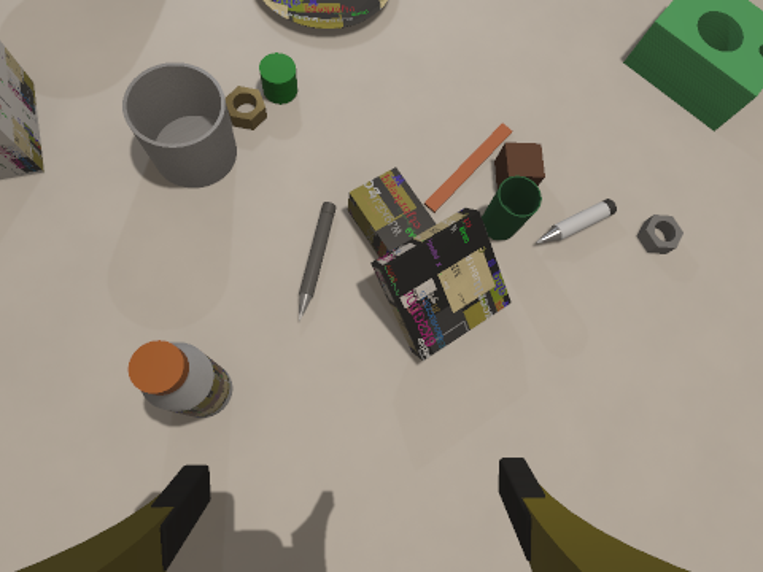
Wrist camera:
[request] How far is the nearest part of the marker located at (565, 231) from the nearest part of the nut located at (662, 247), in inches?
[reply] 1 inch
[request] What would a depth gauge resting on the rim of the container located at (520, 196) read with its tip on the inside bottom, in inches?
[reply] 2 inches
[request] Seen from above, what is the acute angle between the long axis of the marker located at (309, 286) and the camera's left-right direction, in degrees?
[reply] 78°
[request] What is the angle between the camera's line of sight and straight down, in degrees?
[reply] 17°
